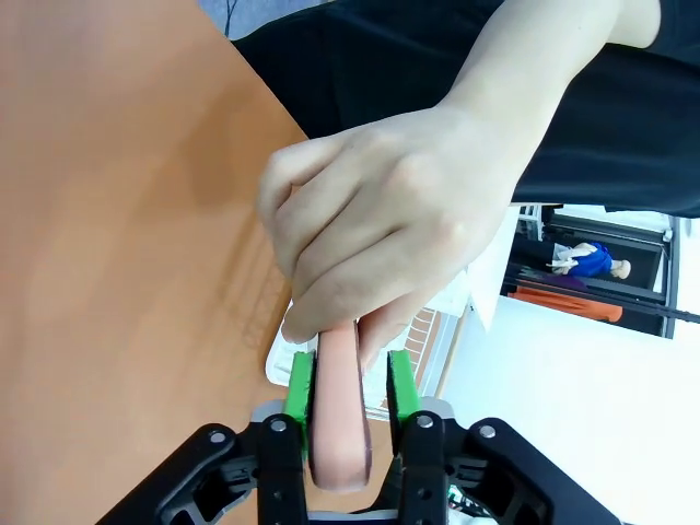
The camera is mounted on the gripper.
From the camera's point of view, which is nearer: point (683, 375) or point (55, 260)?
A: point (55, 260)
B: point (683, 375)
A
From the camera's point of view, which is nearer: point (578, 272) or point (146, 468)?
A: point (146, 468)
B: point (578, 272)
A
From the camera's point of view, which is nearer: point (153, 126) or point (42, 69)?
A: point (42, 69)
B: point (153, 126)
A
